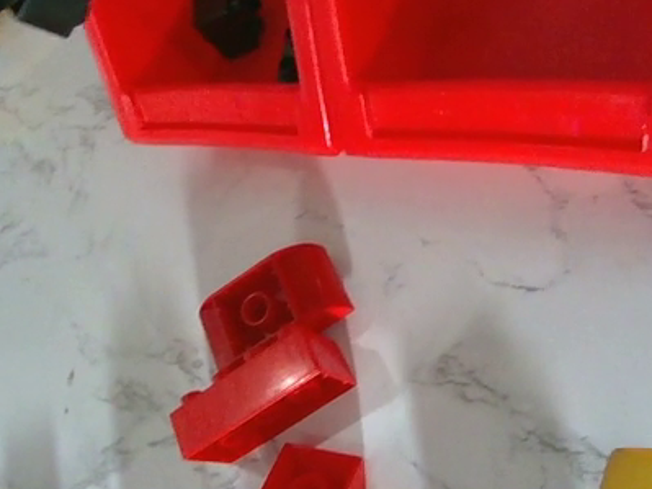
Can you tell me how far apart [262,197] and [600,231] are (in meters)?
0.14

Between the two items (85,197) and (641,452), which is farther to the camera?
(85,197)

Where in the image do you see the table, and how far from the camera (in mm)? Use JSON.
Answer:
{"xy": [543, 308], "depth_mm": 225}

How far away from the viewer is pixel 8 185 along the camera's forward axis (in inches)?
15.40

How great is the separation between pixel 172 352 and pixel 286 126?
11.6cm

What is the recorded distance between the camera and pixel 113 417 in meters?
0.29

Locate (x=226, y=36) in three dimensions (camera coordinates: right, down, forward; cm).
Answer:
(-4.9, -10.3, 31.3)

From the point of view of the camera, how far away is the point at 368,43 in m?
0.24

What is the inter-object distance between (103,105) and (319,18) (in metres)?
0.20

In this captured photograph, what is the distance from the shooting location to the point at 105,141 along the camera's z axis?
0.36 m

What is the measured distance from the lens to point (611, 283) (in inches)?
8.59

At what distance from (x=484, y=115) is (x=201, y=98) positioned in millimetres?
122

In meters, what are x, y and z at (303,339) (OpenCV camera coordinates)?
(-0.008, 0.033, 0.227)

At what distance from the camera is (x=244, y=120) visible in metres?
0.27

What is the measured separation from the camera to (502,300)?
0.763ft

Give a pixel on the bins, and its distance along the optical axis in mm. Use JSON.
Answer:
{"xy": [510, 128], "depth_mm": 213}

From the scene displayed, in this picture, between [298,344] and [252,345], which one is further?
[252,345]

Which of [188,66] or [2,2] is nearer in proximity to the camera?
[2,2]

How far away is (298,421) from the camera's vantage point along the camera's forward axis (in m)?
0.25
